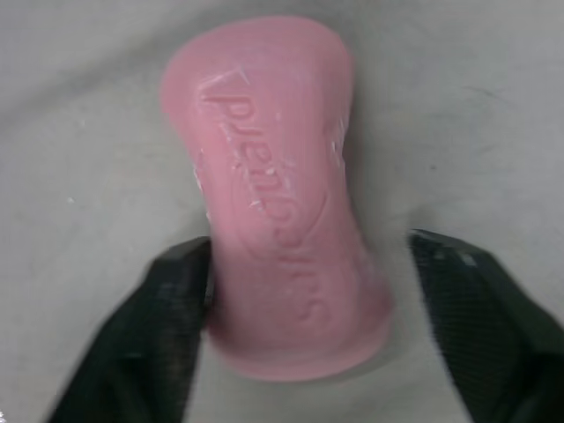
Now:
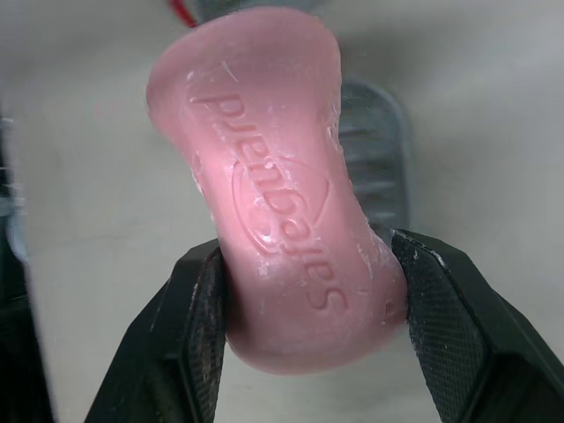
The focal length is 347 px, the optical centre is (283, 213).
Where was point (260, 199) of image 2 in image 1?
moved
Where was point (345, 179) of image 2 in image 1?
moved
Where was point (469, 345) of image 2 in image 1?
on the gripper
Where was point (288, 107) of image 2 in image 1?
moved
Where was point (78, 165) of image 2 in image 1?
out of view
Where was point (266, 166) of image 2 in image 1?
moved
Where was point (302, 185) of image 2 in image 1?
moved
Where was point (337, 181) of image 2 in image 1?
moved
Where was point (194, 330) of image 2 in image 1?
on the gripper
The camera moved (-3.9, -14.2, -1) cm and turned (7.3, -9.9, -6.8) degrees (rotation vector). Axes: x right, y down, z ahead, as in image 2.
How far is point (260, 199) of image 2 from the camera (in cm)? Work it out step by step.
In image 1: it moved, so can't triangulate
Depth by eye ~ 7.5 cm
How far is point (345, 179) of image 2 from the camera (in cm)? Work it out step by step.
In image 1: it moved, so can't triangulate
Depth by eye ~ 8.5 cm
